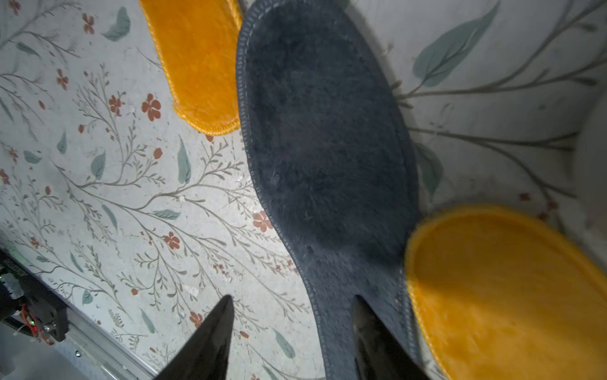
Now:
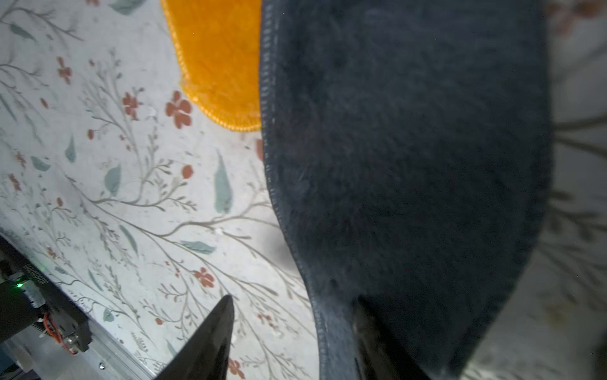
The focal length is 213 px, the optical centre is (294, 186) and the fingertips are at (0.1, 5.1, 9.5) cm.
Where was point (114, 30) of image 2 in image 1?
[104, 50]
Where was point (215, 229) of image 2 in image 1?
[179, 197]
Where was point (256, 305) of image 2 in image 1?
[211, 257]
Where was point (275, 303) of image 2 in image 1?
[224, 252]
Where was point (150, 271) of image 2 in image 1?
[128, 244]
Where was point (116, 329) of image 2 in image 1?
[94, 310]
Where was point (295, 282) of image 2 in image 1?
[237, 232]
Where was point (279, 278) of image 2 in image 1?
[226, 230]
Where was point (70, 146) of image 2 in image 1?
[62, 139]
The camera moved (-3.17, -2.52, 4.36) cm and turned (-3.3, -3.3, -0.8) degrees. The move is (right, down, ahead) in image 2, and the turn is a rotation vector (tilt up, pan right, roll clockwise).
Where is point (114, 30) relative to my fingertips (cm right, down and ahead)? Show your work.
Same point in image 1: (104, 50)
Lens distortion: small
With the camera's turn undone = (104, 50) rotated by (3.3, 3.3, 0.8) degrees = (120, 37)
Disparity in y = 37 - 30 = 7 px, too small to triangulate
Depth by eye ~ 10.5 cm
Right of the camera ~ -8.9 cm
Down from the camera ~ -7.2 cm
Offset = (right, down, depth) - fingertips = (-8.9, -7.2, 10.5) - (0.1, 5.1, 9.5) = (-9.0, -12.3, 1.0) cm
Between the fingers? no
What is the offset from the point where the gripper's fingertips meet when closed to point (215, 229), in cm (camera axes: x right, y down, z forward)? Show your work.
Same point in image 1: (179, 197)
Lens distortion: small
With the camera's turn undone = (179, 197) rotated by (3.3, 3.3, 0.8) degrees = (194, 183)
Disparity in y = 183 - 229 = -46 px
Pixels from centre = 183 - 186 = -3 px
Depth = (focal length * move down - pixels from centre * move ahead) / disparity = (213 * (-2.52) - (-3) * 4.36) / (-46) = (-536.76 - (-13.08)) / (-46) = -523.68 / (-46) = 11.4 cm
Right of the camera = (x - centre x) * depth / focal length = (215 - 294) * 11.4 / 213 = -4.2 cm
Down from the camera = (y - centre y) * depth / focal length = (229 - 186) * 11.4 / 213 = 2.3 cm
Offset = (right, down, depth) - fingertips = (-4.2, 2.3, 11.4) - (0.1, 5.1, 9.5) = (-4.3, -2.8, 1.9) cm
Between the fingers? no
